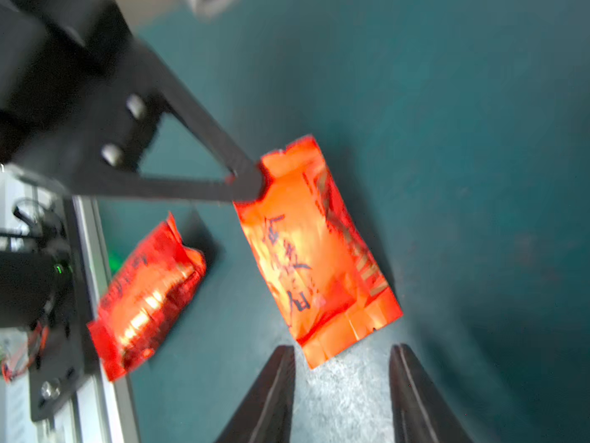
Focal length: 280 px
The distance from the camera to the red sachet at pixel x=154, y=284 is 19.3 centimetres.
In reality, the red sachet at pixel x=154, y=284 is 5.5 centimetres wide.
